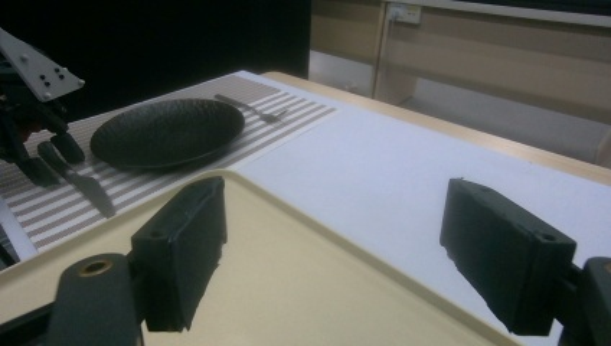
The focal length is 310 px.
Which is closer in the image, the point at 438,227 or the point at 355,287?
the point at 355,287

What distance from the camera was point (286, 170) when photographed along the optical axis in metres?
0.405

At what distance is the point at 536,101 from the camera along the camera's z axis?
3.440 feet

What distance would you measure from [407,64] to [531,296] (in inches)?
52.24

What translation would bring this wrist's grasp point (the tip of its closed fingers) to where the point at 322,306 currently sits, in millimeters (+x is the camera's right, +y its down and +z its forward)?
(5, 98, 137)

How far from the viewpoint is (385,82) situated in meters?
1.345

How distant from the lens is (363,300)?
254 mm

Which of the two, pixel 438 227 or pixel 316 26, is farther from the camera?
pixel 316 26

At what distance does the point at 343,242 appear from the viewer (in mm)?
297

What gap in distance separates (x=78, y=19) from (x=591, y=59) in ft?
4.485

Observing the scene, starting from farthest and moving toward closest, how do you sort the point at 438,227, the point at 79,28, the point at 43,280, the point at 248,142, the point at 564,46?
the point at 564,46 → the point at 79,28 → the point at 248,142 → the point at 438,227 → the point at 43,280

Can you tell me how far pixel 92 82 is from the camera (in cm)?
72.0

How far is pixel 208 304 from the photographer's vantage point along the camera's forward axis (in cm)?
24.9

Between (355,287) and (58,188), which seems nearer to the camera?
(355,287)

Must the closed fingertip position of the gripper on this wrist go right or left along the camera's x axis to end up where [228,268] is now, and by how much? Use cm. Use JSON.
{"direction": "left", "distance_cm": 7.6}

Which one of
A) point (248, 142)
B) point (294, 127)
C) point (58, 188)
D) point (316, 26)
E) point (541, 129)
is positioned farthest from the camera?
point (316, 26)

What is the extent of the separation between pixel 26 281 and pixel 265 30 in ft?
3.386

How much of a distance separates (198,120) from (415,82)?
3.399 ft

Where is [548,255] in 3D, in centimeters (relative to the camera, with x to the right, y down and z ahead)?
(5.1, 1.7, 6.4)

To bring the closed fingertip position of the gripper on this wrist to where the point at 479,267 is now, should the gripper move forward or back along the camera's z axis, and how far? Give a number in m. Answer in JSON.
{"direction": "back", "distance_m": 0.031}

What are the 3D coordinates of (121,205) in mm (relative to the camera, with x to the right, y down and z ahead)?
(-203, 35, 346)

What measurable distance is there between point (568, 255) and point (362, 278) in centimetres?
21.9

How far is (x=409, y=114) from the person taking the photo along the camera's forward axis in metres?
0.595

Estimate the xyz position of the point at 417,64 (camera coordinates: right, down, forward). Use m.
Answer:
(0.446, -0.433, 1.229)

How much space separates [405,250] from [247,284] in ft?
0.499

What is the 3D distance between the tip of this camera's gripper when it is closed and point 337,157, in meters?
0.324

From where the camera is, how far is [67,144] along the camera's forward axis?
0.390 metres
